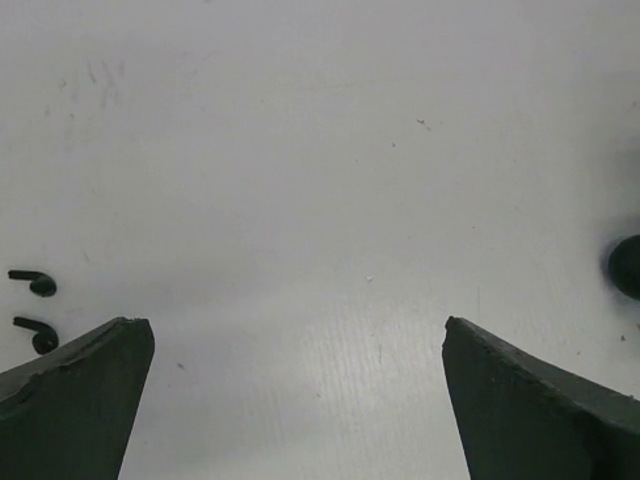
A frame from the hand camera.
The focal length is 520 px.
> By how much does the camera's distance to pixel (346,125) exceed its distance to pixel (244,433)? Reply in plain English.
Depth-wise, pixel (346,125) exceeds pixel (244,433) by 53 millimetres.
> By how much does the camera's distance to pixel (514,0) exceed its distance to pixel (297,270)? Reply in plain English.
Depth-wise, pixel (514,0) exceeds pixel (297,270) by 69 millimetres.
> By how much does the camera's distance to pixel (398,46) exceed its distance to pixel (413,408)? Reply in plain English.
Depth-wise, pixel (398,46) exceeds pixel (413,408) by 52 millimetres.
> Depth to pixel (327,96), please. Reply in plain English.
In camera coordinates, pixel (327,96) has a depth of 369 millimetres.
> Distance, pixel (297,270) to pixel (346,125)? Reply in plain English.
Measured point to point, pixel (297,270) and pixel (346,125) are 109 millimetres apart.
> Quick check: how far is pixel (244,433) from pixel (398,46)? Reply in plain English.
The distance of pixel (244,433) from pixel (398,46) is about 291 millimetres.
